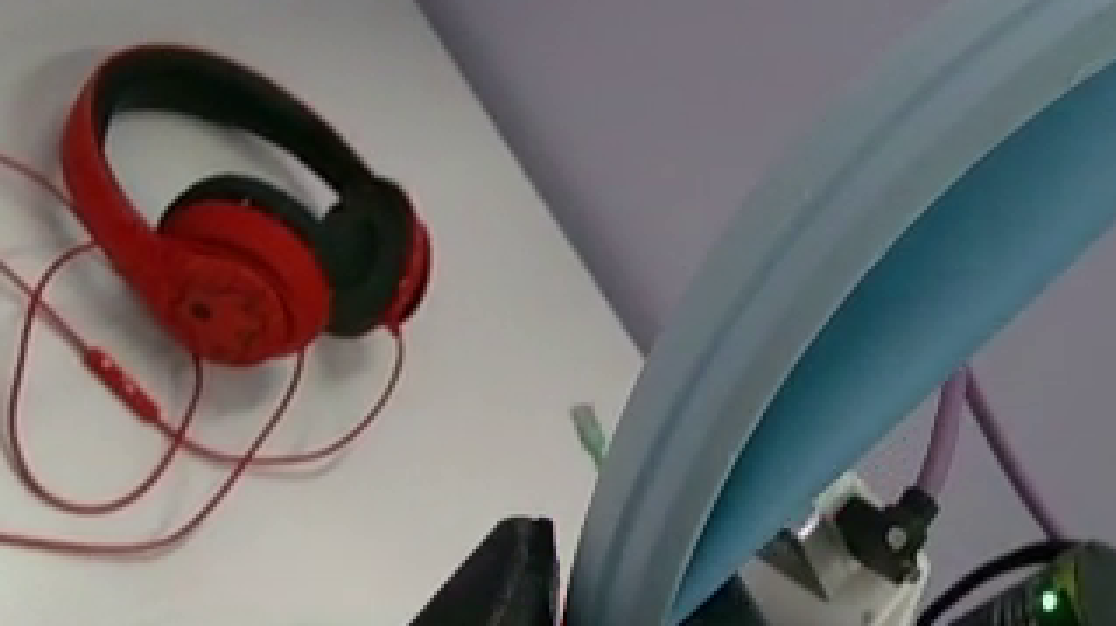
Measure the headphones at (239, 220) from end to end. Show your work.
Physical size ≈ 17.5 cm
Edges: (89, 83), (366, 335)
Apparent size = √((366 - 89)² + (335 - 83)²) = 374 px
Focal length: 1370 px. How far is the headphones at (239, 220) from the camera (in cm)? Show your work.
Depth = focal length × physical size / apparent size = 1370 × 17.5 / 374 = 64.1 cm
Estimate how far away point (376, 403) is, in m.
0.733
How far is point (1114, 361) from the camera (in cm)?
81.0
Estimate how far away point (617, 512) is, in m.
0.114
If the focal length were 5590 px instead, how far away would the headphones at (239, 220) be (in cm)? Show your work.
Depth = focal length × physical size / apparent size = 5590 × 17.5 / 374 = 261.6 cm
